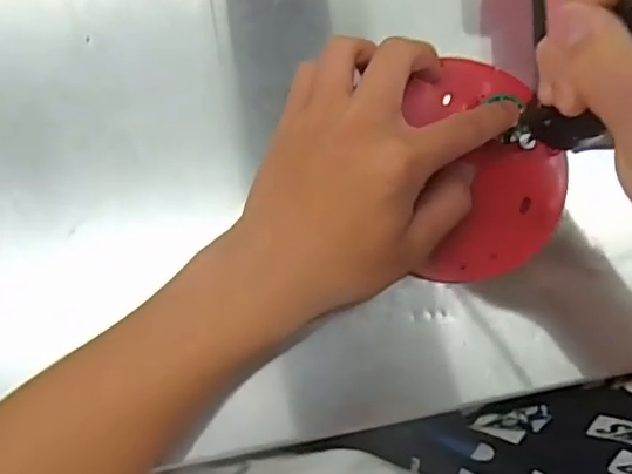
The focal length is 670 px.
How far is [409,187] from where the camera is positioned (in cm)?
30.8

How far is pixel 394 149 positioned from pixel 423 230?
1.69 inches

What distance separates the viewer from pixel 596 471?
498mm

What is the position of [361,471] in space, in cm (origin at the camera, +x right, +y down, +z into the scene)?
(2.8, 14.5, 43.7)

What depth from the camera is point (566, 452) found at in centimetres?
51.0

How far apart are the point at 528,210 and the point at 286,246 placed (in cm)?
13.9

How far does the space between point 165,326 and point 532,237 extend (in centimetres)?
19.3

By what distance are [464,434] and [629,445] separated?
0.114 m

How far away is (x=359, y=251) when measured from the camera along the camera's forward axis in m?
0.302

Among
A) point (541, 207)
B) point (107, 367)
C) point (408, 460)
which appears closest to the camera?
point (107, 367)

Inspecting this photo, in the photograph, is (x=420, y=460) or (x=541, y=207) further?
(x=420, y=460)

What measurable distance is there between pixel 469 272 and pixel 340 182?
9.6 centimetres

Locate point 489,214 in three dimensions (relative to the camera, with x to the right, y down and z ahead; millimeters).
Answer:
(92, -13, 357)

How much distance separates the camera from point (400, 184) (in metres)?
0.304

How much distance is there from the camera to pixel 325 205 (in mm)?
299

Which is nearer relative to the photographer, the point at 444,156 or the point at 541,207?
the point at 444,156

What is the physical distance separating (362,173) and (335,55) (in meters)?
0.069

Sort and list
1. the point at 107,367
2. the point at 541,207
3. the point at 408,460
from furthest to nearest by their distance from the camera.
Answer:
1. the point at 408,460
2. the point at 541,207
3. the point at 107,367

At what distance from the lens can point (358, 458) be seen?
1.451 ft

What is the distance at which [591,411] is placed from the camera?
0.528m

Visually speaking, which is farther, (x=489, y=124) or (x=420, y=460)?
(x=420, y=460)

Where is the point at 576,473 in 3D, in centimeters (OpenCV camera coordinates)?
(18.4, 16.5, 49.8)

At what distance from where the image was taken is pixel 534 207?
0.356 m
